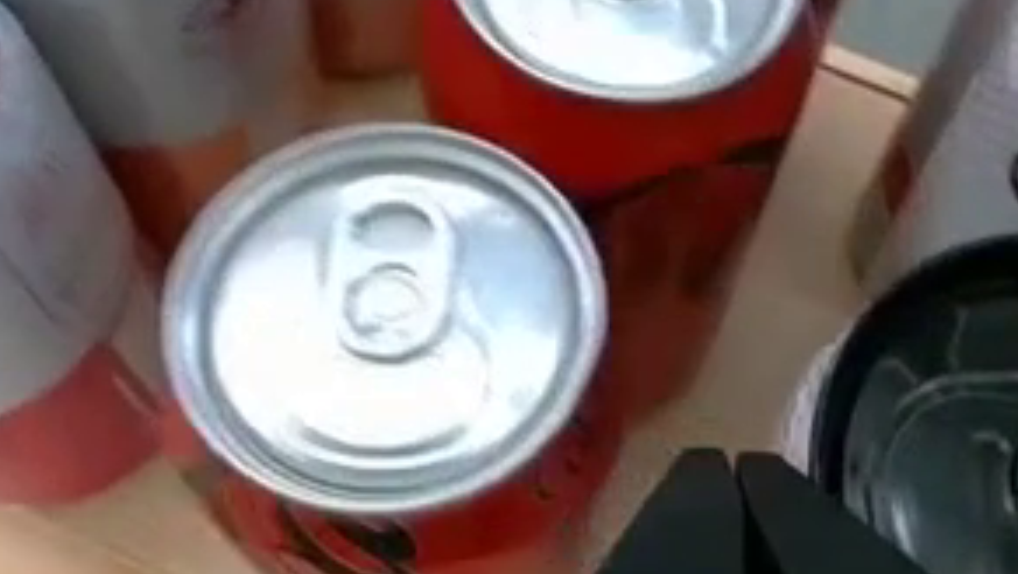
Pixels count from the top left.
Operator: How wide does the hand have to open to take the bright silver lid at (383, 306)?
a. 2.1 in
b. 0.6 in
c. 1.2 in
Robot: a
